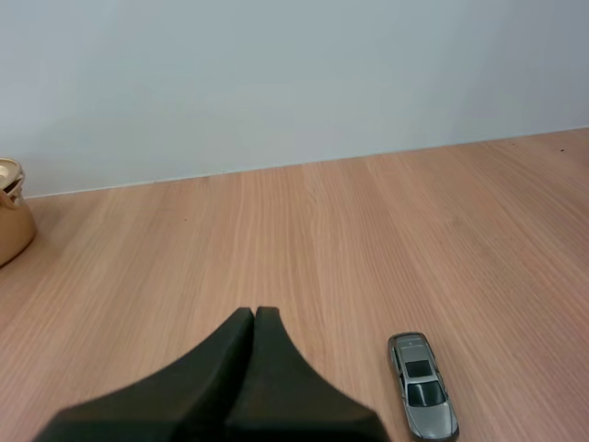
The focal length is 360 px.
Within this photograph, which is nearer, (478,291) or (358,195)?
(478,291)

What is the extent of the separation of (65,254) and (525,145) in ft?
1.833

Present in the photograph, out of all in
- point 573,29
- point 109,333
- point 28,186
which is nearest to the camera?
point 109,333

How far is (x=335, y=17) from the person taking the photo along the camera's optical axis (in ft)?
1.255

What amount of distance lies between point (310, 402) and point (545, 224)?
0.359 m

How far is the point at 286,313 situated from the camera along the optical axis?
0.913ft

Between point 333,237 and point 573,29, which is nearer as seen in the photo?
point 333,237

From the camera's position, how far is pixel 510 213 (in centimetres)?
34.9

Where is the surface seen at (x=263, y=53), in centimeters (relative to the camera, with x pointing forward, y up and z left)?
(39.9, 19.2, 3.7)

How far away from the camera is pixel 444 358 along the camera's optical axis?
0.234 m

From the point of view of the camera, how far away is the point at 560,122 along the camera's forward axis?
18.47 inches

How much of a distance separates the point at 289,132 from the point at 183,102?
0.133m

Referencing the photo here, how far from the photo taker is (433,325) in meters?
0.256

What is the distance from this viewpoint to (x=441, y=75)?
42.3cm

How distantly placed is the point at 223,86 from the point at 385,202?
9.08 inches

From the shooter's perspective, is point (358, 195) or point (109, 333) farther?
point (358, 195)

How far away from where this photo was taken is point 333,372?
0.235 meters

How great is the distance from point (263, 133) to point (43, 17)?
0.258m

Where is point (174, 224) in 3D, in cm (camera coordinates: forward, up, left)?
(39.6, 0.1, 13.6)

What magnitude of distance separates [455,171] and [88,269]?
1.356 ft

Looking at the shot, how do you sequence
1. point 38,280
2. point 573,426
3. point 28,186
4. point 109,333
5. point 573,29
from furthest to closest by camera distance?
1. point 28,186
2. point 573,29
3. point 38,280
4. point 109,333
5. point 573,426

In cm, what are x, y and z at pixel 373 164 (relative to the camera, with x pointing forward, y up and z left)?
(45.9, 7.8, -9.8)

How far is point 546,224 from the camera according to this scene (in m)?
0.330
